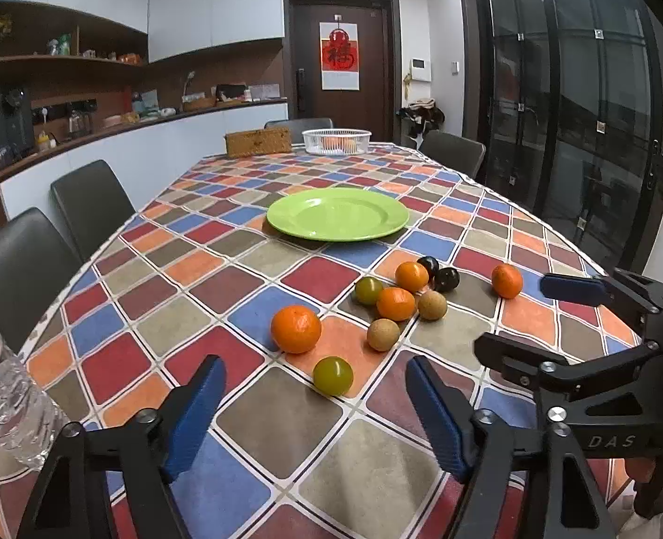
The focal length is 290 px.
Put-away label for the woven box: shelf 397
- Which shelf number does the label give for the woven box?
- Shelf 397
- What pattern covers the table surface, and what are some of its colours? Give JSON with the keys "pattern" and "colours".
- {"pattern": "diamond-shaped tiles with pale lines between them", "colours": ["red", "blue", "orange", "beige", "brown"]}
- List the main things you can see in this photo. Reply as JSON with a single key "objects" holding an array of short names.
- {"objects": ["table", "green plate", "small orange fruits", "small green round items", "small brown round items", "small dark round items", "woven box", "white basket", "chairs", "door", "cabinets", "black gripper"]}
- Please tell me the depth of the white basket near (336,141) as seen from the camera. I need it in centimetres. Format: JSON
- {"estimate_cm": 91.4}
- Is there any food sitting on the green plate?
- No, it's empty.
